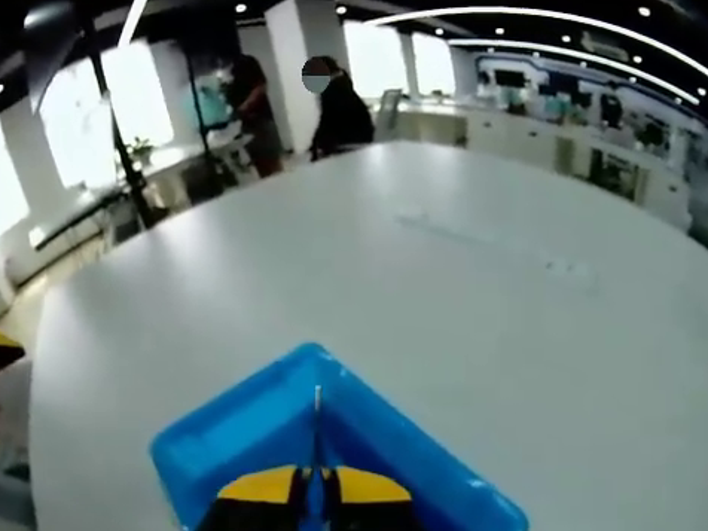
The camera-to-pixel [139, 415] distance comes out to 20 centimetres.
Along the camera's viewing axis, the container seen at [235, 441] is 17 centimetres out.
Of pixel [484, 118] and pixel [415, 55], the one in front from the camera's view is pixel [484, 118].
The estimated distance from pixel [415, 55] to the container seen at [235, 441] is 581 centimetres.
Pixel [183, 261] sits 44 centimetres from the camera.
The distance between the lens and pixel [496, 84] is 389 centimetres.
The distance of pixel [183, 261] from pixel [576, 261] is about 58 centimetres.
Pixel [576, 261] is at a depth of 36 centimetres.
